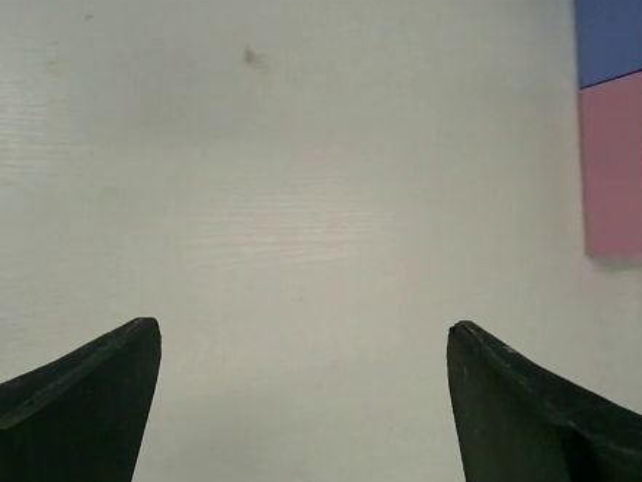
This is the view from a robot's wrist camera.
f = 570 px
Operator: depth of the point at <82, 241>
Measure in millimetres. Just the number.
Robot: 357
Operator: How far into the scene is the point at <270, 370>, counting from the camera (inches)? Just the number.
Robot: 16.1
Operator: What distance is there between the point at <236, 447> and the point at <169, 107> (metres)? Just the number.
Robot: 0.240
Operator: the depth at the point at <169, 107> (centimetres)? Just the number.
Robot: 38.5
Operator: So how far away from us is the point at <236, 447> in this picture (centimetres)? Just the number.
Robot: 39.7
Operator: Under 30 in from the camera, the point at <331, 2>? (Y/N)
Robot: Y
